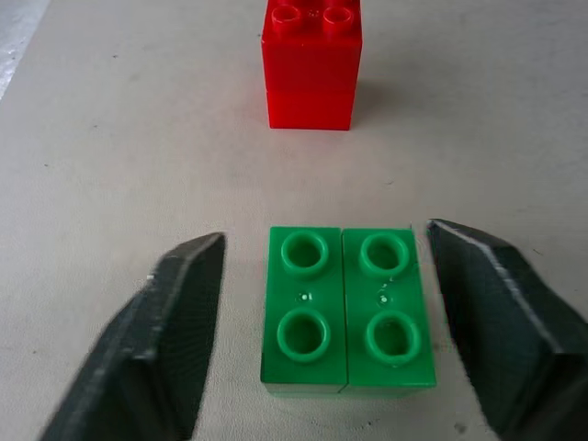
Operator: Grasp planning: width of the green cube at (x=303, y=353)?
Robot: About 0.018 metres.
Operator: What's the biggest dimension of the green cube at (x=303, y=353)?
Robot: About 0.039 metres.
